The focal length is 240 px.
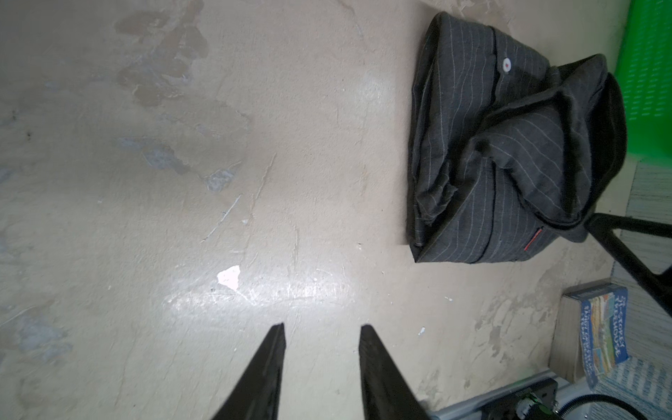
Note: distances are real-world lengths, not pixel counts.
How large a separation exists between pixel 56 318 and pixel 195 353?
0.086m

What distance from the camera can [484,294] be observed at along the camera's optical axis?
333 millimetres

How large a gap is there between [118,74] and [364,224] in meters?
0.205

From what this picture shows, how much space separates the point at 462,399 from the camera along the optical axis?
34.5 centimetres

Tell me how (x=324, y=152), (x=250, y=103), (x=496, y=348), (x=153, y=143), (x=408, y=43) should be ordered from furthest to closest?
(x=496, y=348)
(x=408, y=43)
(x=324, y=152)
(x=250, y=103)
(x=153, y=143)

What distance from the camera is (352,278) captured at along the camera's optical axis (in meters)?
0.231

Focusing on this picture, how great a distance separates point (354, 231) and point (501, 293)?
26.4 cm

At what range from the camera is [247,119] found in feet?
0.551

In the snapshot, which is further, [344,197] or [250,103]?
[344,197]

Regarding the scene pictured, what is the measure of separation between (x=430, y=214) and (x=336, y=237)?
87 millimetres

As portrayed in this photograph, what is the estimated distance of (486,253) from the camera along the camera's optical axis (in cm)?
24.5

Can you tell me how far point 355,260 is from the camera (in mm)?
230

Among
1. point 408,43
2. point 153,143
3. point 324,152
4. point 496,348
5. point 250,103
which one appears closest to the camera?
point 153,143

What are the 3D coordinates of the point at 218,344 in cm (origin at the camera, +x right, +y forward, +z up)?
(-9.3, 18.3, -9.9)

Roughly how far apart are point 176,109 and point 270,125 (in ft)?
0.202

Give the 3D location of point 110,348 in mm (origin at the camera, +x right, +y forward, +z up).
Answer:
(-151, 151, -87)

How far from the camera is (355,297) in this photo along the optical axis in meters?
0.236

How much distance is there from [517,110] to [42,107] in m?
0.357

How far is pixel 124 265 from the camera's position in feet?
0.485

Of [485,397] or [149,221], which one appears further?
[485,397]

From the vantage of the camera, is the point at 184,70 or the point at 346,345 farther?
the point at 346,345

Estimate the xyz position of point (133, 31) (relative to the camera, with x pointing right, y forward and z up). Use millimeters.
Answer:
(-122, 132, 101)

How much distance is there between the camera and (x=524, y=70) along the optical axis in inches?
9.87
